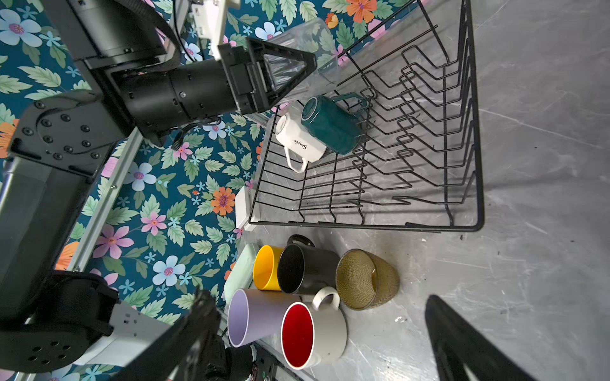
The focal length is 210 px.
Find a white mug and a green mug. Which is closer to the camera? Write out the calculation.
White mug: pixel (314, 328), depth ≈ 31.3 cm
Green mug: pixel (331, 124), depth ≈ 39.9 cm
Comparison: 31.3 < 39.9
Answer: white mug
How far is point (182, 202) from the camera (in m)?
0.747
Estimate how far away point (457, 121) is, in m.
0.334
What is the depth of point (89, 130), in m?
0.201
